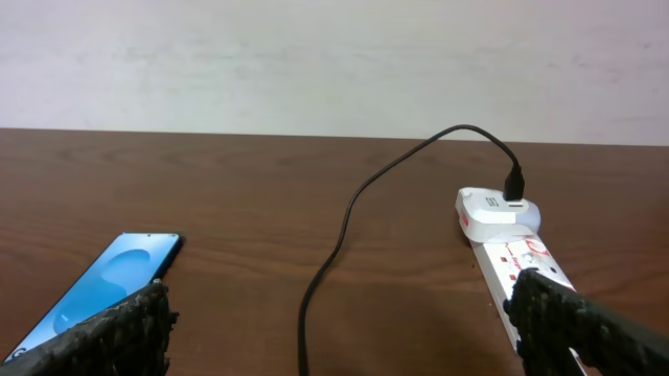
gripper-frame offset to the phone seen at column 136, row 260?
left by 19.8 cm, down by 13.8 cm, forward by 20.5 cm
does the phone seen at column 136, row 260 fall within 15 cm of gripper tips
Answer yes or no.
no
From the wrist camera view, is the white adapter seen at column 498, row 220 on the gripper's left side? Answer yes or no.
no
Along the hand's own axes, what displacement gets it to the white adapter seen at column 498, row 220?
right by 15.6 cm, down by 9.1 cm, forward by 20.7 cm
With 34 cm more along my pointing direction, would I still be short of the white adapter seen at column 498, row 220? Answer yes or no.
no
